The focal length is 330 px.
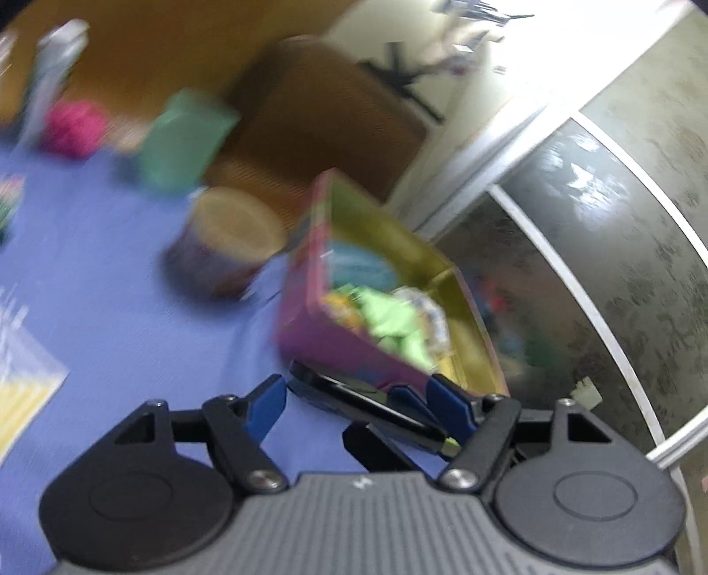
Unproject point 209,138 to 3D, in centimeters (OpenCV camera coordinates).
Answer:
(-16.1, -17.4, 28.7)

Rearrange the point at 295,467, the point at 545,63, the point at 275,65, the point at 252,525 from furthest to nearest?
the point at 545,63
the point at 275,65
the point at 295,467
the point at 252,525

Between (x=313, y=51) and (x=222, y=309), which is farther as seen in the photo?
(x=313, y=51)

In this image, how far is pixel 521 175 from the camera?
2.049 feet

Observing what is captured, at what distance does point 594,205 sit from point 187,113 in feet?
2.279

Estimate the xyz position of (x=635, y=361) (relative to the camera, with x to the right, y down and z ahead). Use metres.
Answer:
(0.513, 0.109, 0.455)

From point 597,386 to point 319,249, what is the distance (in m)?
0.573

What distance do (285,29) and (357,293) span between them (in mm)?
364

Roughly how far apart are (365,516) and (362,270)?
0.365 meters

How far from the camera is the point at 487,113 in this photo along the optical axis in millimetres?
590

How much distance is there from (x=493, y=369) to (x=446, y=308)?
0.170 metres

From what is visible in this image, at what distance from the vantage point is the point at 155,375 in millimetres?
178

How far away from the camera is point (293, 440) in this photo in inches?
8.77

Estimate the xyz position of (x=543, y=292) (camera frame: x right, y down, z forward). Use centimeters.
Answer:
(36.1, -2.2, 58.7)

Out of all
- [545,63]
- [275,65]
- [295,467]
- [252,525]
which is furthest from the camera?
[545,63]

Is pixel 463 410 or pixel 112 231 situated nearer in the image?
pixel 463 410

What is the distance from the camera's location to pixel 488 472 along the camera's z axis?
0.203 ft

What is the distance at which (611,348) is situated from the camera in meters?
0.489

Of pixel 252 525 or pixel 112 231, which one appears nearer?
pixel 252 525

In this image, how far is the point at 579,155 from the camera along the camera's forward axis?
537mm

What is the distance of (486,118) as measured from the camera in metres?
0.603

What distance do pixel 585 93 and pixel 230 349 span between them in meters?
0.847

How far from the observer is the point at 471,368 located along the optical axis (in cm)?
47.8
